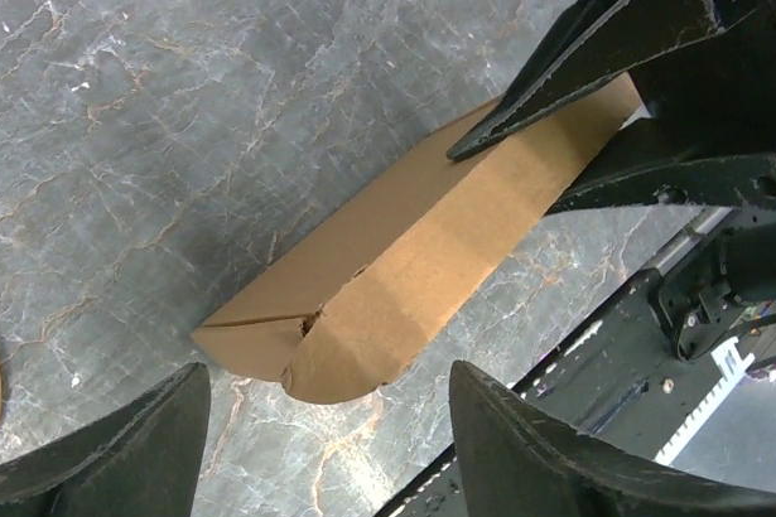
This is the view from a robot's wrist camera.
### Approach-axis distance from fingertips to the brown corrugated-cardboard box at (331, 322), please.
~1.9 centimetres.

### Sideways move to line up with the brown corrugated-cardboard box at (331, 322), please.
0.1 centimetres to the right.

